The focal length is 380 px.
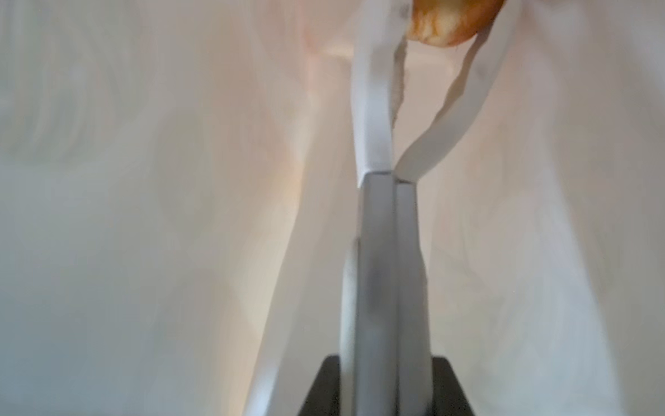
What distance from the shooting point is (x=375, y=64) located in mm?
90

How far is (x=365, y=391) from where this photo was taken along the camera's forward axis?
74mm

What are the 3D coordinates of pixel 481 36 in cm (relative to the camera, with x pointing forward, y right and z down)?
(11.8, 5.1, -5.5)

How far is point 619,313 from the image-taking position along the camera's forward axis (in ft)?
0.505

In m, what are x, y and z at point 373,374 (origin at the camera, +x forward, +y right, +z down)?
(0.075, 0.009, 0.029)

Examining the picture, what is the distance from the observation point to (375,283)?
8.0 centimetres

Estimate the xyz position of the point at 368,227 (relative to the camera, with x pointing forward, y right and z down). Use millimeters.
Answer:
(83, 8, 4)

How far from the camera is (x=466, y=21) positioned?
0.126 meters

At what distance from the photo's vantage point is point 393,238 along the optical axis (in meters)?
0.082

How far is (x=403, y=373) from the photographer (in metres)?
0.076

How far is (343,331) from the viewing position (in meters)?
0.089

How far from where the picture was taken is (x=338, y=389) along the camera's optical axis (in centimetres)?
8.8
